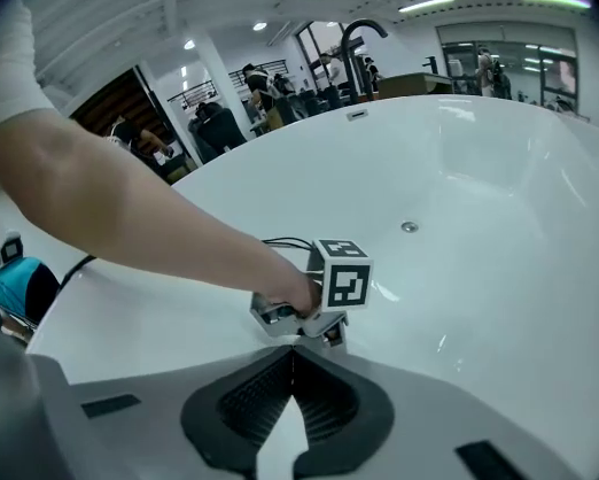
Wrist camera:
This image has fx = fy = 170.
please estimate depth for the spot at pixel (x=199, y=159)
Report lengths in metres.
Approximately 2.521 metres
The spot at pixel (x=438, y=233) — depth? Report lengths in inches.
Approximately 20.9 inches
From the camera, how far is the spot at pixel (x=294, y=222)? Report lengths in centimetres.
Approximately 53.7 centimetres
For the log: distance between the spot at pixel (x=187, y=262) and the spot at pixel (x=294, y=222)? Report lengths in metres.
Approximately 0.421 metres
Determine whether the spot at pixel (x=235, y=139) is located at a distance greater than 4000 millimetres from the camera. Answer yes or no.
No
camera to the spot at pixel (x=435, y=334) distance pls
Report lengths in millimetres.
Approximately 303 millimetres
